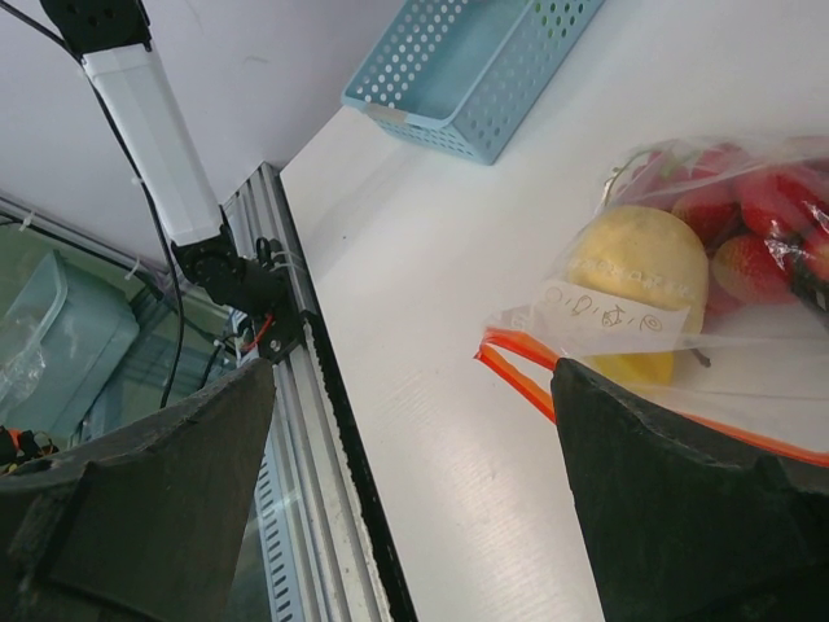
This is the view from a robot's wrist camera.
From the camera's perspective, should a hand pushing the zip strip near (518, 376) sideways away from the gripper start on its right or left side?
left
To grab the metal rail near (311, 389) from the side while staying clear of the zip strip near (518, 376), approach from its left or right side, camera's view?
left
